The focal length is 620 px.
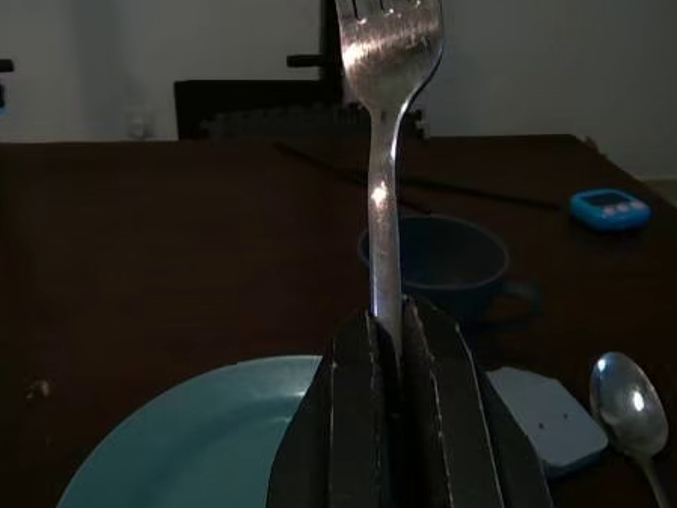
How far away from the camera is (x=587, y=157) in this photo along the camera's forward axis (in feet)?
2.392

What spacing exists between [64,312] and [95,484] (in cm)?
16.8

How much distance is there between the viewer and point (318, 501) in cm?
6.8

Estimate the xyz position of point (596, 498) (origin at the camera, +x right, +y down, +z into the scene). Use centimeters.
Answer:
(12.7, 12.0, 30.3)

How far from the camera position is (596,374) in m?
0.354

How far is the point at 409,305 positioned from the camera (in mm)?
97

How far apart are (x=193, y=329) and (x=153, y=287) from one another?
0.203 ft

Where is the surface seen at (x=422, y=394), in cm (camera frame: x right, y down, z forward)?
(1.1, 1.8, 8.0)

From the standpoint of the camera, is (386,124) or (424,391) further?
(386,124)

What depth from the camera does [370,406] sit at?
0.252 ft

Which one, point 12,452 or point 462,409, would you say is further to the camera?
point 12,452

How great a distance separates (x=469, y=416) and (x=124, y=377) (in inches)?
12.53

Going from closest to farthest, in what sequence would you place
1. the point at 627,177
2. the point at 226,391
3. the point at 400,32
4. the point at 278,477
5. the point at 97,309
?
the point at 278,477 < the point at 400,32 < the point at 226,391 < the point at 97,309 < the point at 627,177

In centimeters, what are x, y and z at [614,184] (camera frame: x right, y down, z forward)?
(29.6, -7.4, 66.0)

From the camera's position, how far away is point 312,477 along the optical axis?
71mm

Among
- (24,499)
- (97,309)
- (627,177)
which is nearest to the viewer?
(24,499)

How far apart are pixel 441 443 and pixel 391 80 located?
0.076 m

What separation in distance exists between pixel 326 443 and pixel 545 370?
341mm

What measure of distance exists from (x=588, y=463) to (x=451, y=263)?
152mm

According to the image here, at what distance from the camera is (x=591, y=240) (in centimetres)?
54.5

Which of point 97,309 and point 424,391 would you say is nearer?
point 424,391

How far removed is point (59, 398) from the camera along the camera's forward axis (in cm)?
33.7

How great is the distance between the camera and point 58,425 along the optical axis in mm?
320
